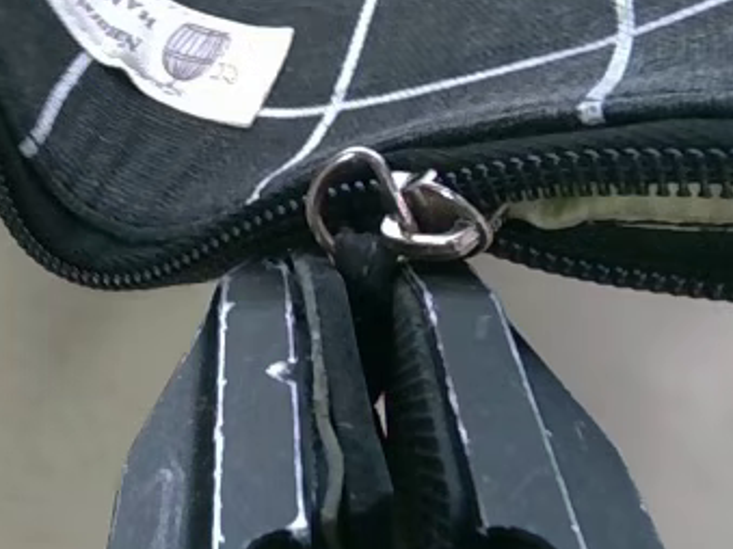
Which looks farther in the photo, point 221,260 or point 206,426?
point 221,260

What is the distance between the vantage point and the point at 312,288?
78 millimetres

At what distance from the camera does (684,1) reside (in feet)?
0.351

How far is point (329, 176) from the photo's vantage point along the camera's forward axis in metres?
0.089

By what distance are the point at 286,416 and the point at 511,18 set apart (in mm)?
74

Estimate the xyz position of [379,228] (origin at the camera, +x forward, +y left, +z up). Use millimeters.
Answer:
(87, -1, 5)

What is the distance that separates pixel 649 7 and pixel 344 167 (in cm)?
4.9

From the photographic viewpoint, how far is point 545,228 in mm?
93

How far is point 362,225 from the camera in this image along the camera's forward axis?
3.52 inches

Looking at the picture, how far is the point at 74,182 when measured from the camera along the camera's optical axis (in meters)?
0.104

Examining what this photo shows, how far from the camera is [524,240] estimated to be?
96 mm

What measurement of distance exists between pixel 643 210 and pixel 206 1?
0.076m

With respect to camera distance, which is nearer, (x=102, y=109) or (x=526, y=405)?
(x=526, y=405)

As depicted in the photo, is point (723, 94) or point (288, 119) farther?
point (288, 119)

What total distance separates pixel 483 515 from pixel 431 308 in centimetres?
2.0

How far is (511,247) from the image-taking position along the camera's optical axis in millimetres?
97

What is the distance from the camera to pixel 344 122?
0.360 ft

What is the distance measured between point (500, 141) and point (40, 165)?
0.056m

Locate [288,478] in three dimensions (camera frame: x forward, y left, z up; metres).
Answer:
(0.062, 0.006, -0.014)

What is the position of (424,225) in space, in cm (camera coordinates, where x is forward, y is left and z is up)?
(8.5, -0.6, 0.5)

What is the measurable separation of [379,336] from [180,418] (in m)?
0.023
